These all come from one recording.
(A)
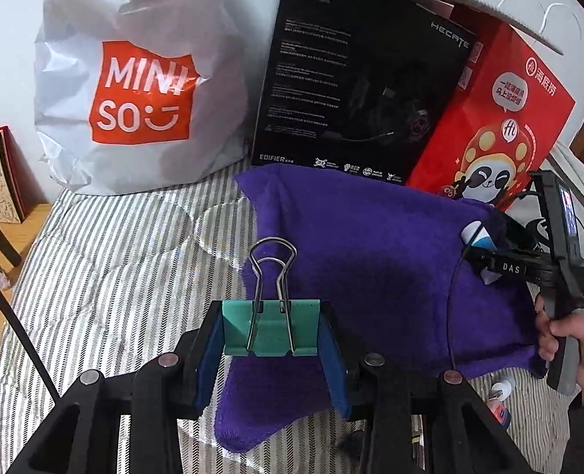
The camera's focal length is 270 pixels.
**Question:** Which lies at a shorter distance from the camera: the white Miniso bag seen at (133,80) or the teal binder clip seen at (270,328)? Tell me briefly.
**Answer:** The teal binder clip is closer to the camera.

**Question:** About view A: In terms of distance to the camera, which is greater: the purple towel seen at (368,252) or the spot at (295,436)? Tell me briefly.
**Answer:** The purple towel seen at (368,252).

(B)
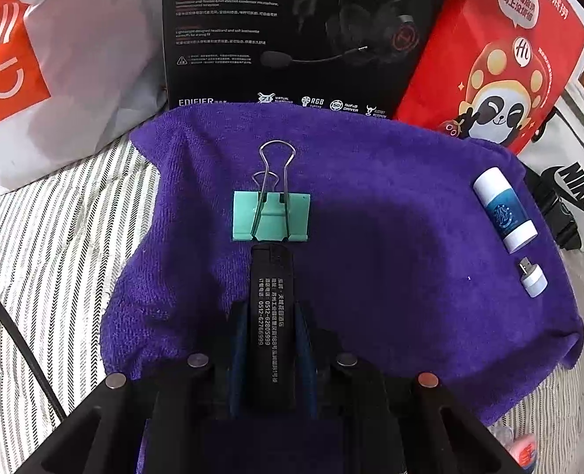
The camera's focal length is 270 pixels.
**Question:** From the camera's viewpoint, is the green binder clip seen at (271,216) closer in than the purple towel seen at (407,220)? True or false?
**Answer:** true

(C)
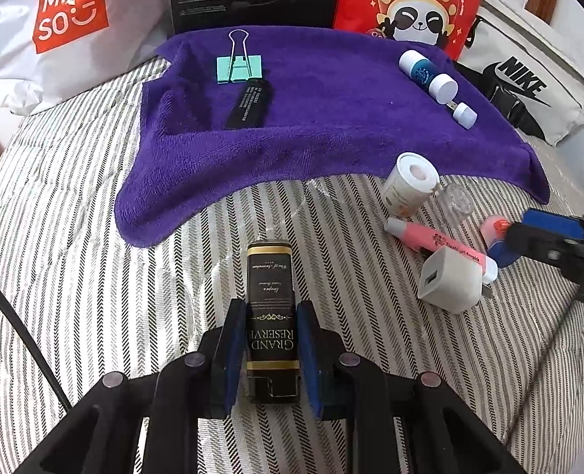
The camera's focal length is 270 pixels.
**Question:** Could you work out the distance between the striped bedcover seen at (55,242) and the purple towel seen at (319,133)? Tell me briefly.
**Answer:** roughly 7.1 inches

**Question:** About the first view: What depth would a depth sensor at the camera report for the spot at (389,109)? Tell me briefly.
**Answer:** Depth: 10.2 inches.

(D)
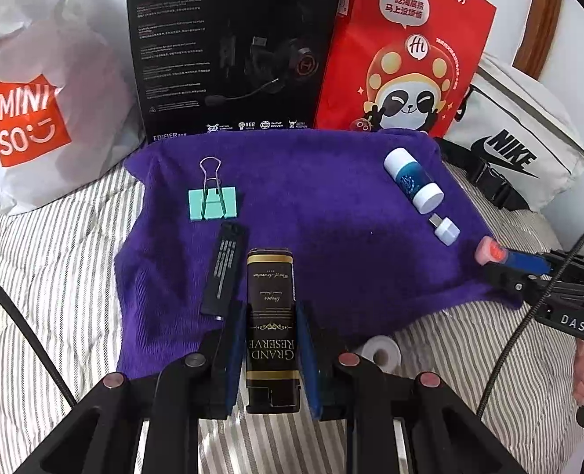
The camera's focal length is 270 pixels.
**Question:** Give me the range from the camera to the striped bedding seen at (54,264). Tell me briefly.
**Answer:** That's 7.1 inches.

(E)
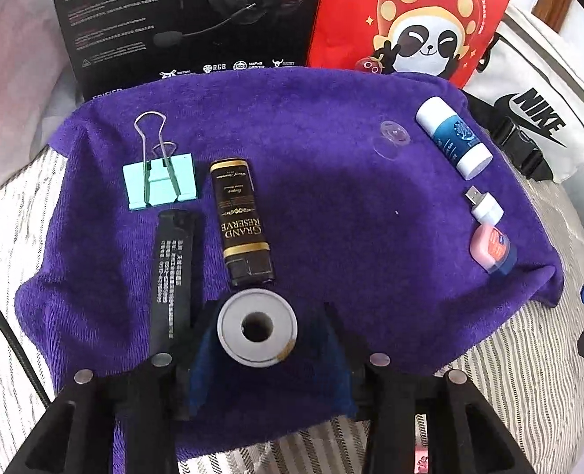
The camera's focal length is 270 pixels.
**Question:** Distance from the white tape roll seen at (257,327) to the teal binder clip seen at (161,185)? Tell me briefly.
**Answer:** Looks like 3.7 inches.

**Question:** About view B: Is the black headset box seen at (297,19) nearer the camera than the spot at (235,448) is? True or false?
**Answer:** false

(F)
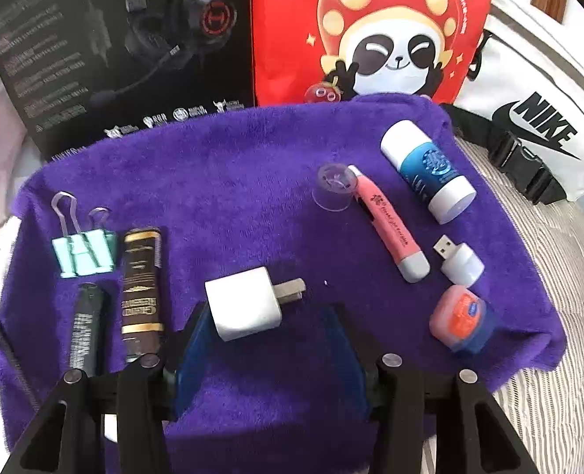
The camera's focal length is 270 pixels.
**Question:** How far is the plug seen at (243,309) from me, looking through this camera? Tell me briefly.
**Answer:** It's roughly 4.1 inches from the lens.

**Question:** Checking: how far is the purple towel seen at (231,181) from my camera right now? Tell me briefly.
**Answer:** 7.0 inches, roughly.

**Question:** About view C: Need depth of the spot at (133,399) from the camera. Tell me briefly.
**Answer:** 2.3 inches or so.

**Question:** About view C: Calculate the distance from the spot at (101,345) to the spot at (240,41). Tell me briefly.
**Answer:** roughly 11.9 inches

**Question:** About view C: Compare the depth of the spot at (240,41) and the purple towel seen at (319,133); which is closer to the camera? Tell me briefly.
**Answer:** The purple towel seen at (319,133) is closest.

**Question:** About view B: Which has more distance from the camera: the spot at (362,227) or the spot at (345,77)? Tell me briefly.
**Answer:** Farther: the spot at (345,77)

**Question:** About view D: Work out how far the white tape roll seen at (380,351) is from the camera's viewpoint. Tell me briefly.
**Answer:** Close to 6.4 inches.

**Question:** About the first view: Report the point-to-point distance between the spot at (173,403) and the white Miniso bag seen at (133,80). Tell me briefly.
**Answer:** My estimate is 7.8 inches.

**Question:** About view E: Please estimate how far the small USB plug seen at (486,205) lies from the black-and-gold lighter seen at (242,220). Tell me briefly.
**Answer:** Roughly 7.1 inches in a straight line.

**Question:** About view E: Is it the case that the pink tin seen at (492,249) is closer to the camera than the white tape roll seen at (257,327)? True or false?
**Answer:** false

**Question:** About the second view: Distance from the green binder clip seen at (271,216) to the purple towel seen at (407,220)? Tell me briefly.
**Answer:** They're about 3.9 inches apart.

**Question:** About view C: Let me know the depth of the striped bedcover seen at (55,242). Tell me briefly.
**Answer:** Roughly 5.0 inches.

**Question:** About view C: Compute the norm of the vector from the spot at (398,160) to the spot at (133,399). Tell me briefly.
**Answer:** approx 6.6 inches

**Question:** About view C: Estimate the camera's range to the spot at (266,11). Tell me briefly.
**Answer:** Its depth is about 9.7 inches.

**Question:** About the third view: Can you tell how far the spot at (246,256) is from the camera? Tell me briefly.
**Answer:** Maybe 5.5 inches.

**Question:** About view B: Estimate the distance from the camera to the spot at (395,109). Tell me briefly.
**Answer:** 9.0 inches, roughly.

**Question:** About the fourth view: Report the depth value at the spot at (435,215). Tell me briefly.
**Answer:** It's 10.3 inches away.

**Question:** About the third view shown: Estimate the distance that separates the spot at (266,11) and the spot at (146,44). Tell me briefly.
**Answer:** Just about 6.0 inches.

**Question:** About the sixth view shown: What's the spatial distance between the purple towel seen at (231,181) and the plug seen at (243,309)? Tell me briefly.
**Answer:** ~4.0 inches

